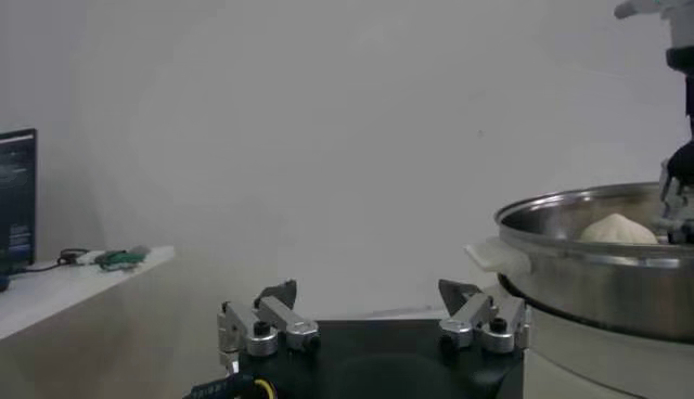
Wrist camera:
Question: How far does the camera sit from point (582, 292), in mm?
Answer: Close to 291 mm.

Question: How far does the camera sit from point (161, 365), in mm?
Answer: Close to 798 mm.

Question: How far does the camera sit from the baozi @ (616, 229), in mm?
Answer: Close to 404 mm.

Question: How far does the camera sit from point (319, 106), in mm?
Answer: Close to 674 mm.

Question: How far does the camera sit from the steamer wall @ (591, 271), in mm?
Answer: Close to 282 mm.

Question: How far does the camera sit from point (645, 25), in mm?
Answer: Close to 589 mm.

